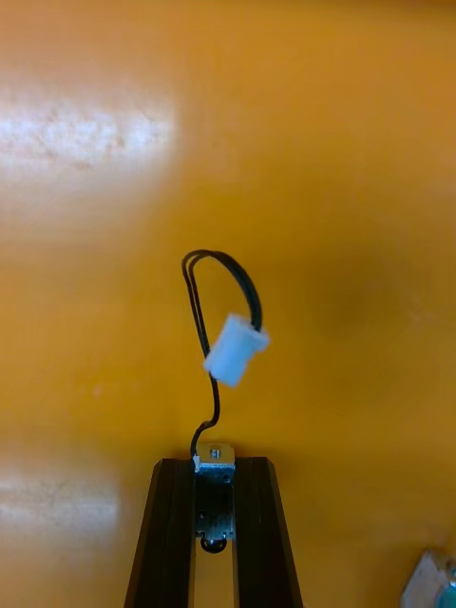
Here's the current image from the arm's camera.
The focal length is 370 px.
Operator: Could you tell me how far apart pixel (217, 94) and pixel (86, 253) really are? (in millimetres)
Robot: 49 mm
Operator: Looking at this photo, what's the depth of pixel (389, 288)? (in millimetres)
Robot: 94 mm
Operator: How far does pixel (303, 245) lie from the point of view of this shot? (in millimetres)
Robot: 92 mm
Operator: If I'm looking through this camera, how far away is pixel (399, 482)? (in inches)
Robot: 4.1 in
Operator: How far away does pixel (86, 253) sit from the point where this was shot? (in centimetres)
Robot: 9.2 cm
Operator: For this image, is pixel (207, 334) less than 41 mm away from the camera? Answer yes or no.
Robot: no
